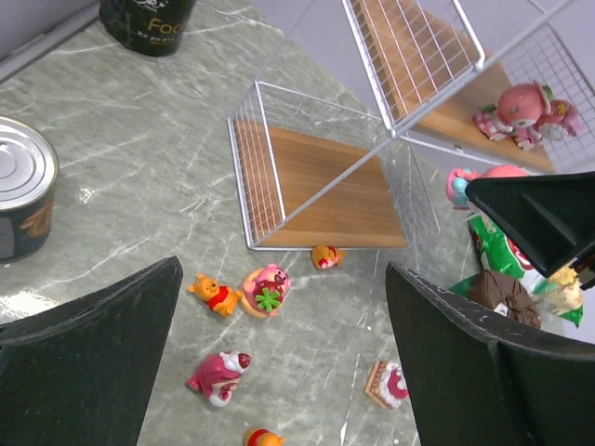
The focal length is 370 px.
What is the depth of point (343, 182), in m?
0.58
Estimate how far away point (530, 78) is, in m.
0.47
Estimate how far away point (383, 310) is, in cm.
54.0
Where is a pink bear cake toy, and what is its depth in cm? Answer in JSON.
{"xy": [267, 283], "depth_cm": 38.7}
